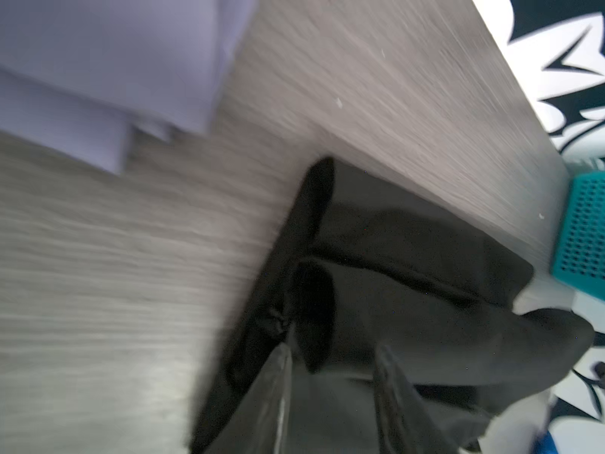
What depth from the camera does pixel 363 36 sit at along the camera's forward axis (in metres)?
0.171

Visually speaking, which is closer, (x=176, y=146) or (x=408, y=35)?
(x=176, y=146)

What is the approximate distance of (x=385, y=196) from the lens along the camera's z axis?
0.189 meters

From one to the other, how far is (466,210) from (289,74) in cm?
23.7

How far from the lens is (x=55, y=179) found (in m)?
0.111

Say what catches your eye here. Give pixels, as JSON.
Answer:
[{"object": "lavender skirt", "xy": [74, 59]}]

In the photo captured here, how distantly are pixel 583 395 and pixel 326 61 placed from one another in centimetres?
94.8

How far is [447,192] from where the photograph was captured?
248 millimetres

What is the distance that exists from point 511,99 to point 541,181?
17.2 centimetres

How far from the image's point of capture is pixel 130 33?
91mm

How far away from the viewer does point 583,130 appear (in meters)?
0.375

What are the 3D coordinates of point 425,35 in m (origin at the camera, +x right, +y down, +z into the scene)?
(0.104, -0.152, 0.201)

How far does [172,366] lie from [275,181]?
0.109m

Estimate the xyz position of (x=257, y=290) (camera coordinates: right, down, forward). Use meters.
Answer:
(-0.027, 0.036, 0.159)

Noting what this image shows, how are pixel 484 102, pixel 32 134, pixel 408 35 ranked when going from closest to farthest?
pixel 32 134 → pixel 408 35 → pixel 484 102

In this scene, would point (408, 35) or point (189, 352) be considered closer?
point (189, 352)

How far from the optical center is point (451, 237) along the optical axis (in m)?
0.236

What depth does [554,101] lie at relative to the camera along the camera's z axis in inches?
13.42
